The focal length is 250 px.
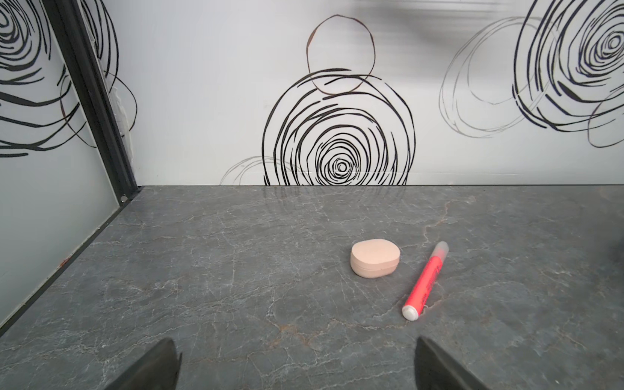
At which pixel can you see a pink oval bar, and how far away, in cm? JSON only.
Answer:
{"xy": [375, 262], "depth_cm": 28.8}

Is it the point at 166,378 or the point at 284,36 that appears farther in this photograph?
the point at 284,36

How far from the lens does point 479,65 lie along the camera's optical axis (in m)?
0.483

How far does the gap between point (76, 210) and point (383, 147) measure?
552 millimetres

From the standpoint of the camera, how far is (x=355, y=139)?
0.520m

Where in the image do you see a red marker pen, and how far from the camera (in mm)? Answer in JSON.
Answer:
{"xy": [425, 280], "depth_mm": 286}

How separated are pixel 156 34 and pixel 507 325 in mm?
607

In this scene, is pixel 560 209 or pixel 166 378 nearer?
pixel 166 378

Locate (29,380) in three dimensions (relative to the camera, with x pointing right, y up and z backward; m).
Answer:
(-0.227, -0.139, -0.183)

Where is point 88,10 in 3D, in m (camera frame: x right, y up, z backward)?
(-0.355, 0.273, -0.387)

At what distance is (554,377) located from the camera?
22.2 centimetres

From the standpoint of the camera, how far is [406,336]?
0.792 ft

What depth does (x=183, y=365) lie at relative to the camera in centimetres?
20.3

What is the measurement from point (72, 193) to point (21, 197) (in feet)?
0.247

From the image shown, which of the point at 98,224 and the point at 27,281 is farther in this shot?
the point at 98,224

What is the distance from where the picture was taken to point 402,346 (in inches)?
9.16

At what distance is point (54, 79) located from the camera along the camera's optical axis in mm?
349

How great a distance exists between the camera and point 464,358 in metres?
0.229

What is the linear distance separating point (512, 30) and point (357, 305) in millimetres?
513
